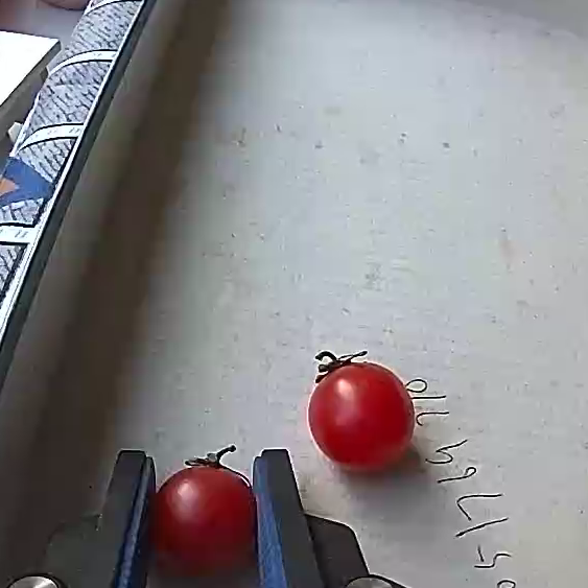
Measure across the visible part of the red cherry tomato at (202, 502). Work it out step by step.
True span ≈ 2.1 cm
Opposite edges: (199, 457), (207, 573)
Span in pixels = √((207 − 199)² + (573 − 457)²) = 116 px
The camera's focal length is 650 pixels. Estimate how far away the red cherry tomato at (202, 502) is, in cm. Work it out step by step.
Distance = focal length × true span ÷ span in pixels = 650 × 2.1 ÷ 116 = 11.8 cm
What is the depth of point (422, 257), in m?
0.167
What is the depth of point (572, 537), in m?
0.125
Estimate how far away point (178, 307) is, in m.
0.155
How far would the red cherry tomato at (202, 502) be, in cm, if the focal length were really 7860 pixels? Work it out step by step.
Distance = focal length × true span ÷ span in pixels = 7860 × 2.1 ÷ 116 = 142.3 cm
